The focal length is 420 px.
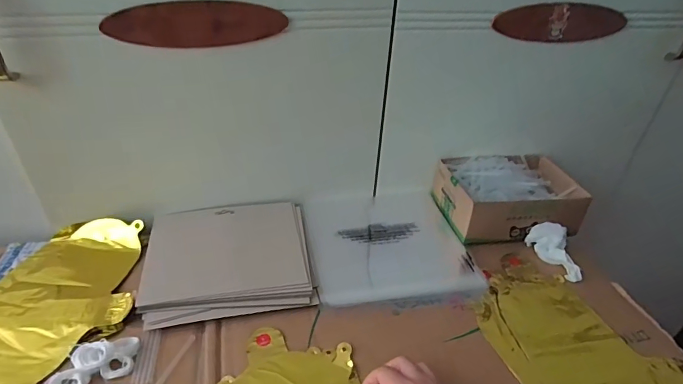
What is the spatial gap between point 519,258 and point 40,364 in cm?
57.1

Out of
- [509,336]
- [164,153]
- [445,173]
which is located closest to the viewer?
[509,336]

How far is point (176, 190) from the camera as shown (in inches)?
28.70

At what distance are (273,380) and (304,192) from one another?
0.41 metres

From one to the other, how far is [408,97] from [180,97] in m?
0.49

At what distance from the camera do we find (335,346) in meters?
0.46

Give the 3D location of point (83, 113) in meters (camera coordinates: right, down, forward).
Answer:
(-0.356, -0.108, 0.582)

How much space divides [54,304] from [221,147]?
0.37 m

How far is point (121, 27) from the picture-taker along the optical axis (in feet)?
1.49

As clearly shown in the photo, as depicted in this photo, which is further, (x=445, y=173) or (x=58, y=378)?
(x=445, y=173)

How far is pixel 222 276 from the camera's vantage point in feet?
1.93

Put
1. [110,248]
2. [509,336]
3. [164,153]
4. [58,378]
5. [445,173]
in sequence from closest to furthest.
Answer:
[58,378] < [509,336] < [110,248] < [445,173] < [164,153]

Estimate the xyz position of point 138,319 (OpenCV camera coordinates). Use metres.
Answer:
(-0.225, 0.141, 0.467)

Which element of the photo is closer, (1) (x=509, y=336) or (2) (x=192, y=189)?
(1) (x=509, y=336)

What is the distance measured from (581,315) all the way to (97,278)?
590mm

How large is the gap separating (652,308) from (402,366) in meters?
1.18

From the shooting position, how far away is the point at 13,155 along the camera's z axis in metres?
0.51

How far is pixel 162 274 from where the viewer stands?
0.54 m

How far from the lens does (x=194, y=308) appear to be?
1.576 feet

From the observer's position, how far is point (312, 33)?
72.9 cm

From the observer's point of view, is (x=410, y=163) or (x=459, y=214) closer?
(x=459, y=214)

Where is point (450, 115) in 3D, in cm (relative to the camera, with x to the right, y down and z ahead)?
(24.6, -17.1, 94.9)

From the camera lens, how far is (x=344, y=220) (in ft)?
2.50
